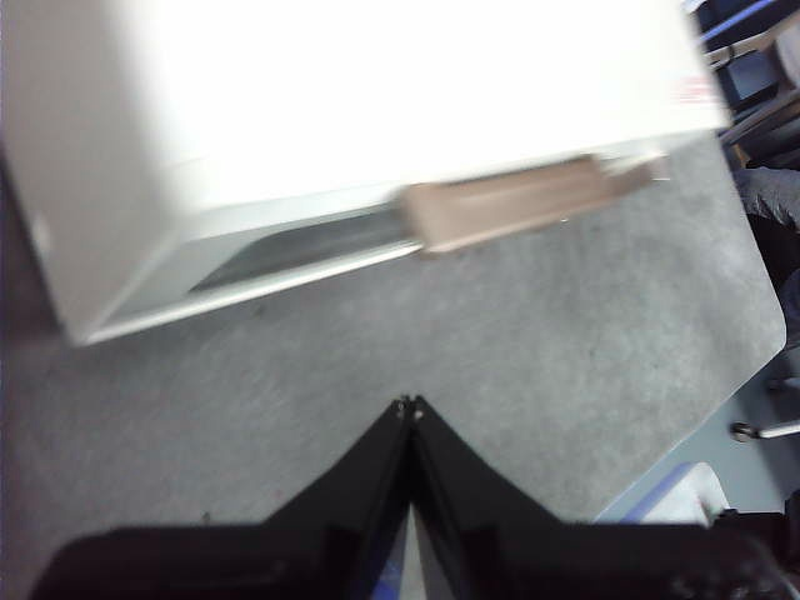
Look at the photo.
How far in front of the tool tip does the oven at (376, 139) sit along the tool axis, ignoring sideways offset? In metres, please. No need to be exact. 0.08
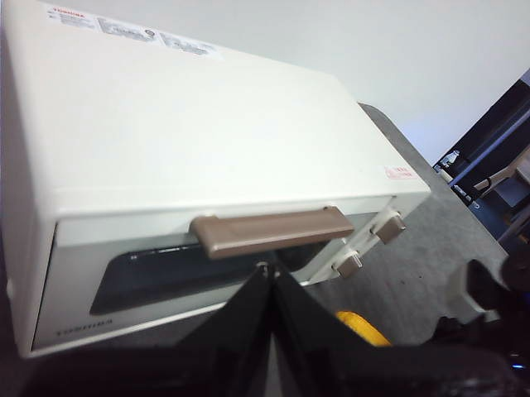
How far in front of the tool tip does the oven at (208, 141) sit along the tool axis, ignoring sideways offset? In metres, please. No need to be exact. 0.17
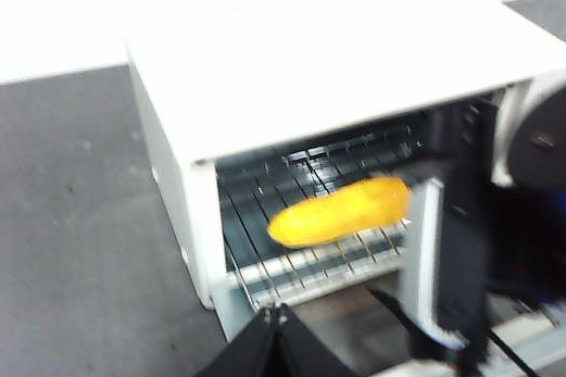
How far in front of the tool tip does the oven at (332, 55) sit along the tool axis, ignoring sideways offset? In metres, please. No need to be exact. 0.32
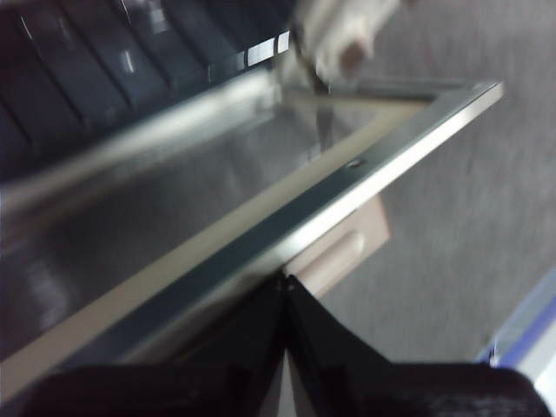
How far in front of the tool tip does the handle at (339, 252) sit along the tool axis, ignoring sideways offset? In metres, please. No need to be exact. 0.03
